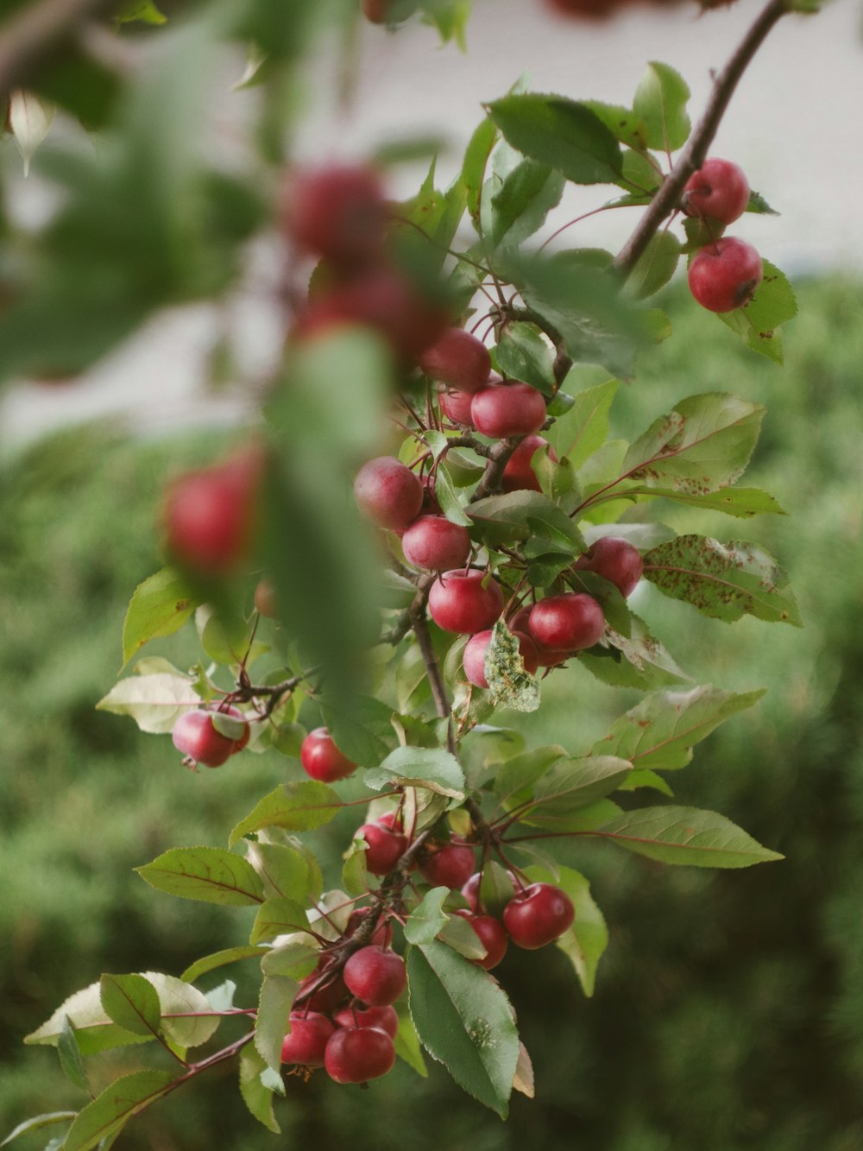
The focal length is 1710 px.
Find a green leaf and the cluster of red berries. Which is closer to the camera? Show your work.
Green leaf: pixel (686, 837), depth ~ 56.0 cm
Cluster of red berries: pixel (725, 253), depth ~ 47.9 cm
Compare the depths: 47.9 < 56.0
Closer: cluster of red berries
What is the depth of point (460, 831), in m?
0.572
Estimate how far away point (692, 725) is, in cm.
56.4
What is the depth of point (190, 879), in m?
0.542
